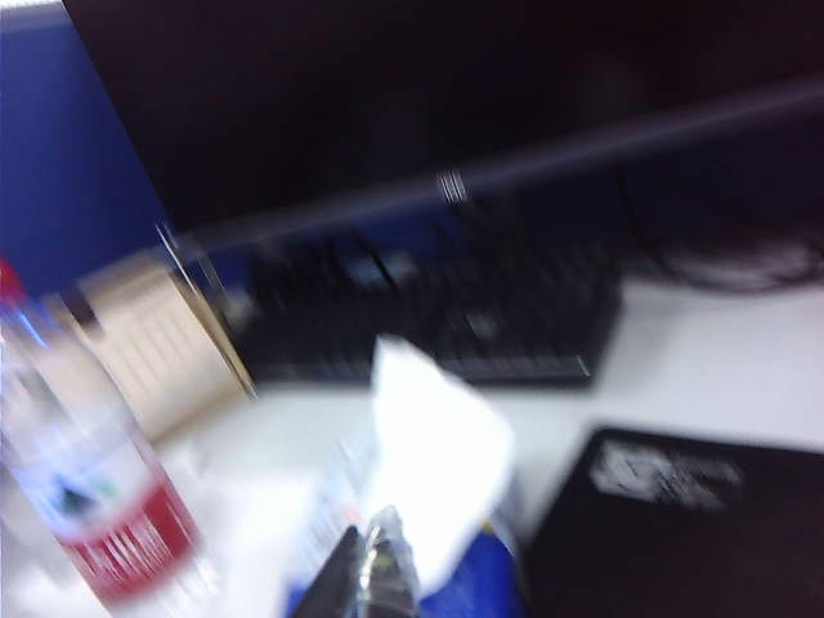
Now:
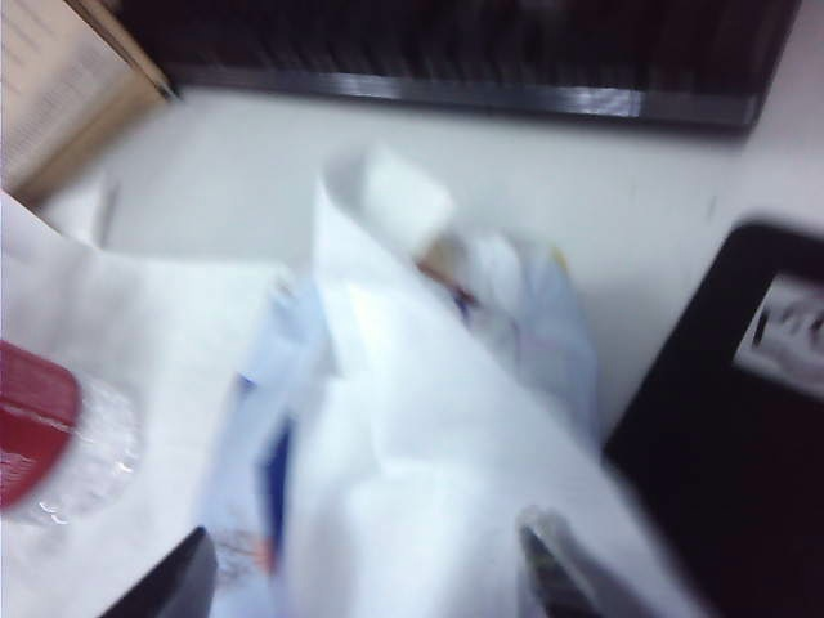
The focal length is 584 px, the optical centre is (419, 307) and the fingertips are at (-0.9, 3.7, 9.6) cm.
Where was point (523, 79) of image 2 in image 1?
[475, 365]
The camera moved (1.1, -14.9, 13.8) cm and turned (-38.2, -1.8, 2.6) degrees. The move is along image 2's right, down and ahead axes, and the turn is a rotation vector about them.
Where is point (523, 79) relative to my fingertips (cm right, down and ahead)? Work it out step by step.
Same point in image 1: (475, 365)
Lens distortion: small
Corrected for the turn = (475, 365) rotated by (38.2, 1.8, -2.6) degrees = (499, -70)
Parallax in y = -70 − 79 = -149 px
Pixels from centre = -70 − 307 = -377 px
Depth = (focal length × move down − pixels from centre × move ahead) ÷ parallax = (584 × (-14.9) − (-377) × 13.8) ÷ (-149) = (-8701.6 − (-5202.6)) ÷ (-149) = -3499 ÷ (-149) = 23.5 cm
Right of the camera = (x − centre x) × depth ÷ focal length = (523 − 419) × 23.5 ÷ 584 = 4.2 cm
Down from the camera = (y − centre y) × depth ÷ focal length = (79 − 307) × 23.5 ÷ 584 = -9.2 cm
Offset = (right, down, depth) − fingertips = (4.2, -9.2, 23.5) − (-0.9, 3.7, 9.6) = (5.1, -12.9, 13.9) cm
Would the fingertips close on that exact spot? no
